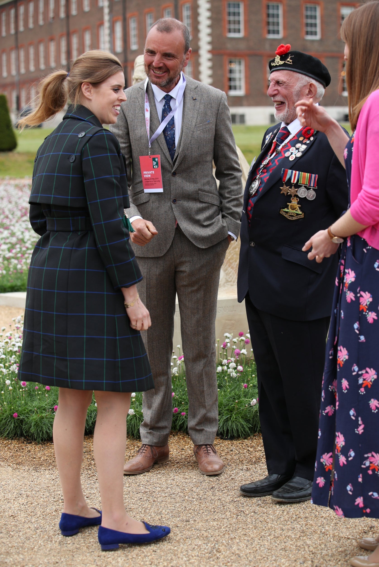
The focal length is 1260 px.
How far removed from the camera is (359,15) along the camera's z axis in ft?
16.0

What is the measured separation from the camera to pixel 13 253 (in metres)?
19.6

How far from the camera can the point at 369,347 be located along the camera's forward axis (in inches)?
192

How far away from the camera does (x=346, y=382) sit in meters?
4.96

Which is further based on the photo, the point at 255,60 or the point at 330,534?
the point at 255,60

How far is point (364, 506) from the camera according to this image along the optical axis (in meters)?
4.90

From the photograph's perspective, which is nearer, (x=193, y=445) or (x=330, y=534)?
(x=330, y=534)

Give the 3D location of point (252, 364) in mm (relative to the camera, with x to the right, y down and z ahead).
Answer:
(518, 665, 10391)

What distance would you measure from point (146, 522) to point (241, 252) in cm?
156

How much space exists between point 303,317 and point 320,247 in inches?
41.4

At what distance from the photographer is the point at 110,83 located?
5.46 m

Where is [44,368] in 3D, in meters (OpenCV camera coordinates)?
(-0.62, 0.36, 5.35)

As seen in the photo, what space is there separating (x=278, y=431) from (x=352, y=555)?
4.85 ft

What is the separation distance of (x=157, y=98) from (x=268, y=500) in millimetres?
2418

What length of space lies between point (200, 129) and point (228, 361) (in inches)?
117

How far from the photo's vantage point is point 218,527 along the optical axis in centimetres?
590

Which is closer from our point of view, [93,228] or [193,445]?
[93,228]

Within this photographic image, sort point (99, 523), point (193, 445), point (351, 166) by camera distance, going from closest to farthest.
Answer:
point (351, 166) → point (99, 523) → point (193, 445)

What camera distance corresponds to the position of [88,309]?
524cm

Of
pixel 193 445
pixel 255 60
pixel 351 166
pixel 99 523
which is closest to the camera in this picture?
pixel 351 166

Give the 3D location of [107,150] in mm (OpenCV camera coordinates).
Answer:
(-335, -543, 5180)

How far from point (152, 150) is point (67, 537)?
2461mm

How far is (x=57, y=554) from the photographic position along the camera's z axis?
5457 mm
